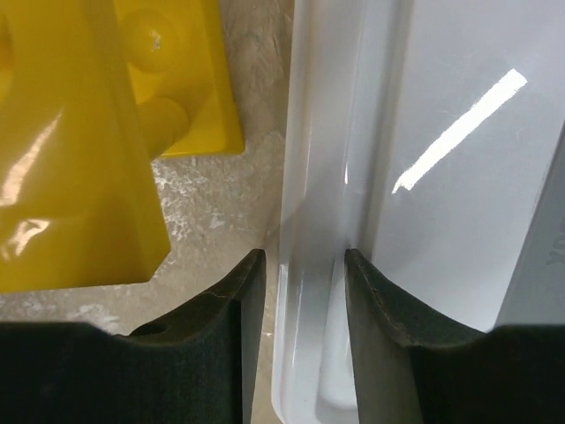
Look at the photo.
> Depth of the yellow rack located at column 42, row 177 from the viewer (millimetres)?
About 50 mm from the camera.
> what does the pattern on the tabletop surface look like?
it has a mottled, speckled look in beige and greyish brown.
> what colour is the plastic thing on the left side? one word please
yellow
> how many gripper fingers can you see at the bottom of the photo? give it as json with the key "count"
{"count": 2}
